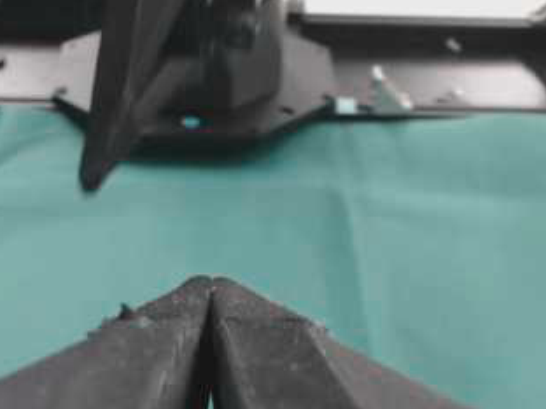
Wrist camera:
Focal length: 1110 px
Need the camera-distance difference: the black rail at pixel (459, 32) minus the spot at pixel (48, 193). About 0.206 metres
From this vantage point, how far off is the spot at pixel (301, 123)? About 0.662 metres
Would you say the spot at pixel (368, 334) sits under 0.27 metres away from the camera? No
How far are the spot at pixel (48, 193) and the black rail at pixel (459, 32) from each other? About 0.343 metres
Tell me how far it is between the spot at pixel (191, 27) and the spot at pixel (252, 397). About 0.272 metres
